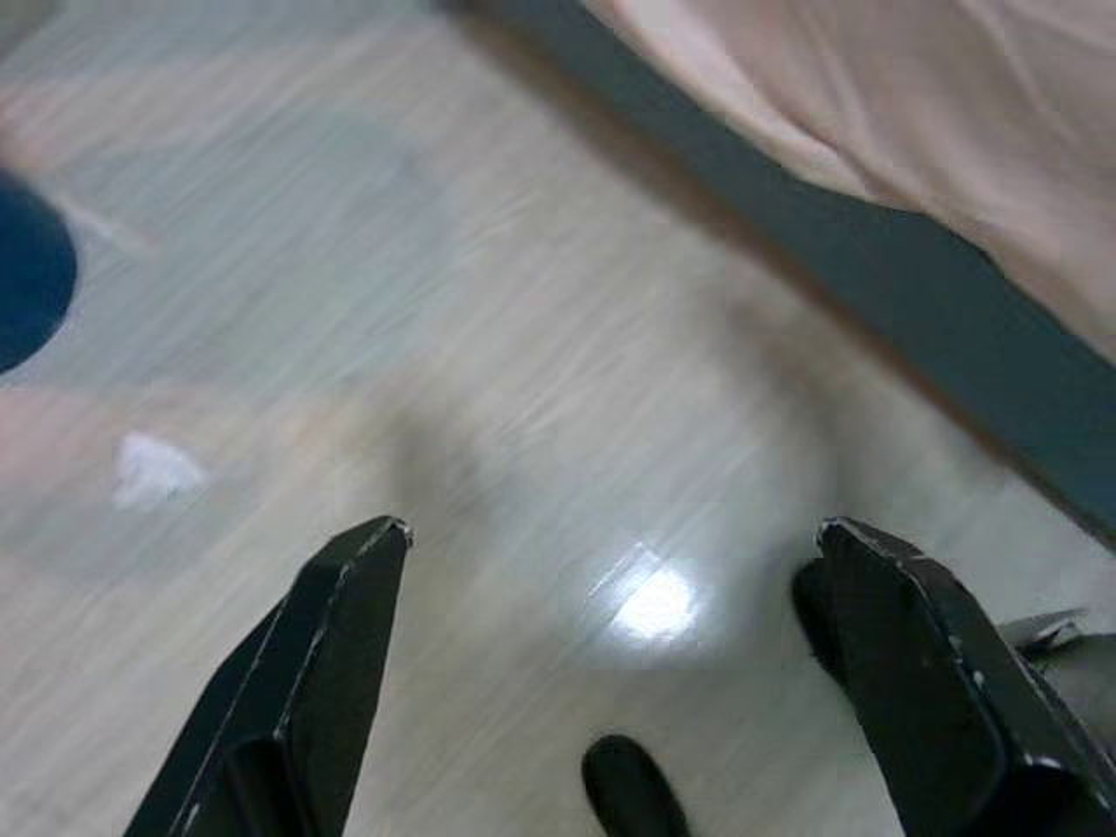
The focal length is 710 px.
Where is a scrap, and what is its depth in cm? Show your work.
Location: (154, 468)
Edges: (155, 506), (164, 440)
Apparent size = sqrt((164 - 155)^2 + (506 - 440)^2) = 67 px
Real size ≈ 6.6 cm
Depth = focal length * real size / apparent size = 710 * 6.6 / 67 = 69.9 cm
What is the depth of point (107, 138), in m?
0.842
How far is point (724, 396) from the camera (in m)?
0.673
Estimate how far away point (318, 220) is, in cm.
77.9
